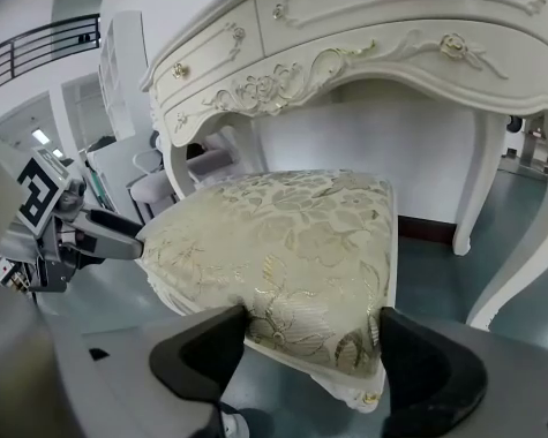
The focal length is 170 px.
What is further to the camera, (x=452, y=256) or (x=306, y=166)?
(x=306, y=166)

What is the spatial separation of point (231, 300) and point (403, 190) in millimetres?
821

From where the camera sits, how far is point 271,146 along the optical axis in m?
0.896

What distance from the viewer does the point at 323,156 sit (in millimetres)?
760

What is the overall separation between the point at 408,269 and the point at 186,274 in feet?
2.178

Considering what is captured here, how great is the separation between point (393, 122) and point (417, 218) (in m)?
0.444

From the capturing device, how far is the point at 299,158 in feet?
2.786

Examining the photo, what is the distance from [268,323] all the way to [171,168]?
0.603 metres

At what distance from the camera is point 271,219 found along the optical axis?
0.441ft

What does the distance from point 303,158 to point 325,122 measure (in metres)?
0.214

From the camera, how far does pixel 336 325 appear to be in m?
0.069

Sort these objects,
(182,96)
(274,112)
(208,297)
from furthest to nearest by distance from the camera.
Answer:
(182,96), (274,112), (208,297)

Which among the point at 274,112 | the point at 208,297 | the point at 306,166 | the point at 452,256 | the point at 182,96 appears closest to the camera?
the point at 208,297

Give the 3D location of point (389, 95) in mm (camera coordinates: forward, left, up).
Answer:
(445, -374, 439)

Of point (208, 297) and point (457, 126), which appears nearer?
point (208, 297)

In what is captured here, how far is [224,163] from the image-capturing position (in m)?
0.807

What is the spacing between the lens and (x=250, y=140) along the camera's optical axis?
849mm

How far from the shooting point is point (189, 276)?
0.392 ft

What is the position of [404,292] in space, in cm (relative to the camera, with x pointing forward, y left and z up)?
(42.7, -40.5, -23.5)

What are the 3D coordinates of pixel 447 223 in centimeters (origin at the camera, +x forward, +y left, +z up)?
(53.6, -75.0, -1.1)

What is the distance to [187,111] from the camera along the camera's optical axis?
362 millimetres

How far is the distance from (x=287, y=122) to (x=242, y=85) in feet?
1.828

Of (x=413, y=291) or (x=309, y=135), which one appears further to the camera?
(x=309, y=135)
